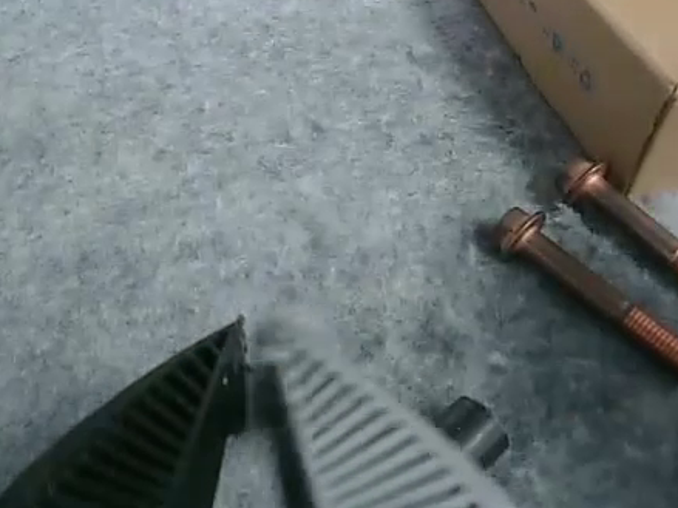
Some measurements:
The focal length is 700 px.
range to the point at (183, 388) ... 11.3 cm
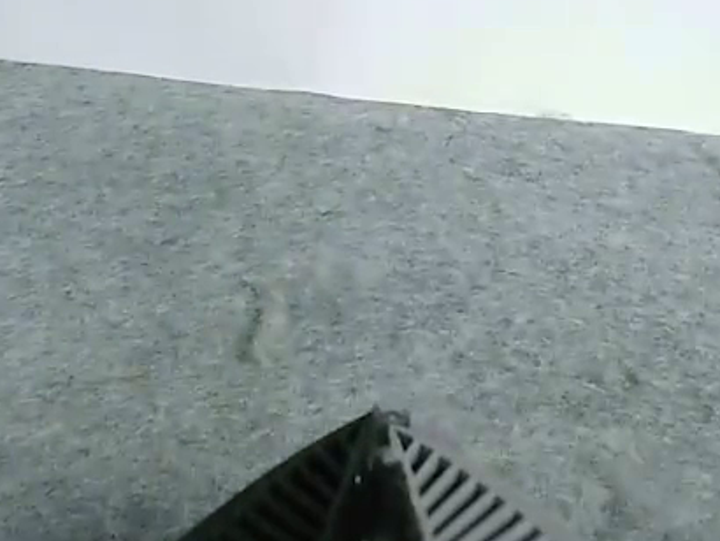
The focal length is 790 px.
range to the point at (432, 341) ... 30.8 cm
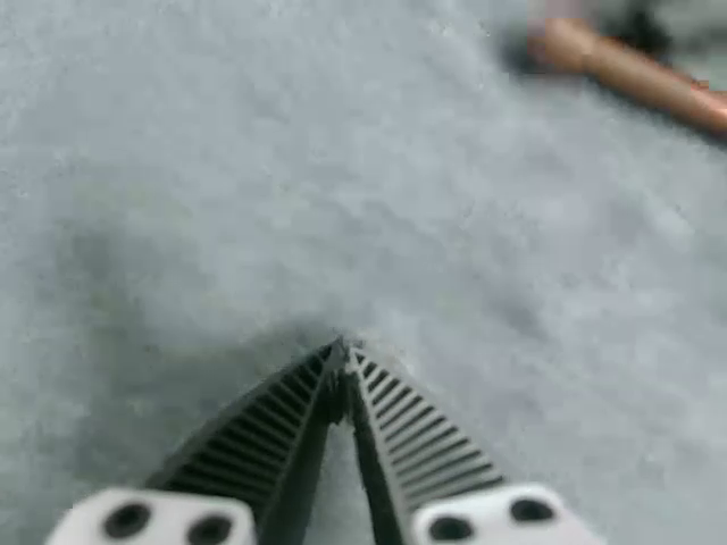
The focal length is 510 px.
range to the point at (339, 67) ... 16.3 cm
